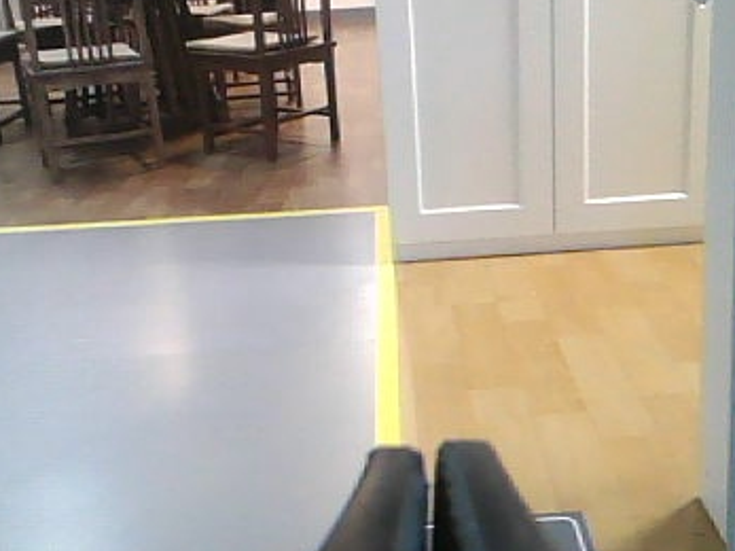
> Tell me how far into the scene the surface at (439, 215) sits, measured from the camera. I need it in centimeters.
302.5 cm
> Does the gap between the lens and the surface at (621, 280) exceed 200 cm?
Yes
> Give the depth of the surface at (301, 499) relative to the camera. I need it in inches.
75.5 in
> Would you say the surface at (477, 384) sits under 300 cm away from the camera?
Yes
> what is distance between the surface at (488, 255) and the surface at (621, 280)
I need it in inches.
17.8 in
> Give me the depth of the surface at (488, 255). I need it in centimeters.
305.7 cm
